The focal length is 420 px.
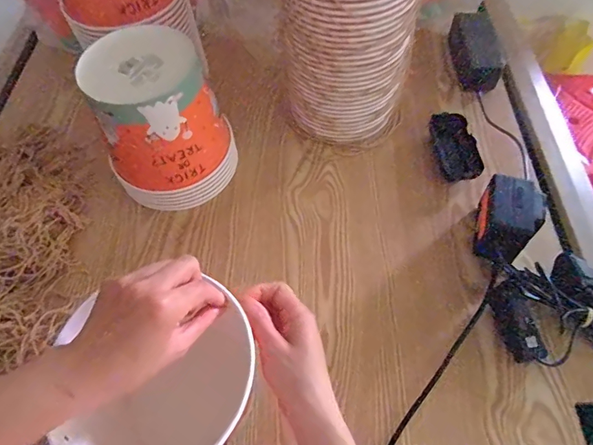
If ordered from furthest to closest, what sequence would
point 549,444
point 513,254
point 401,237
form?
point 401,237 > point 513,254 > point 549,444

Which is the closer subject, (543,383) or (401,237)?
(543,383)

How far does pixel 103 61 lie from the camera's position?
45.1cm

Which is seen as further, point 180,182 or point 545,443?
point 180,182

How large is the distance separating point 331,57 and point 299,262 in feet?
0.805

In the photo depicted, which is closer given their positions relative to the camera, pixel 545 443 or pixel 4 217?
pixel 545 443

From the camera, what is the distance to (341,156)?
0.588m

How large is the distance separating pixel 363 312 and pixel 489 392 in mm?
150

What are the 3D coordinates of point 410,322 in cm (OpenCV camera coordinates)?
(12.8, 11.3, 47.2)

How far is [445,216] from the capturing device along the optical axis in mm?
538

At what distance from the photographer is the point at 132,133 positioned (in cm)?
44.7

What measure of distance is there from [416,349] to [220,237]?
0.269 m

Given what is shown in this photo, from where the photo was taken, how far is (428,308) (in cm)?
47.9

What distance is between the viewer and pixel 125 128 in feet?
1.444

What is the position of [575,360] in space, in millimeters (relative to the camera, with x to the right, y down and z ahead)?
(289, 143, 434)

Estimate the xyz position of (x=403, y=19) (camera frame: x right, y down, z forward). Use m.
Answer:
(0.119, -0.226, 0.468)

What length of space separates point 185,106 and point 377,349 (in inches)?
13.14

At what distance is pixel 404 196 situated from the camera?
560mm

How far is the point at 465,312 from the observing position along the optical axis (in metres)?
0.467

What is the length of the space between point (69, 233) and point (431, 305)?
448 mm

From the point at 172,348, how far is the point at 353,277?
0.258 meters

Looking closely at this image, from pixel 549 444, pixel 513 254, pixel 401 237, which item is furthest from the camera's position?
pixel 401 237

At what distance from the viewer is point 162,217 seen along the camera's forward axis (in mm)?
549
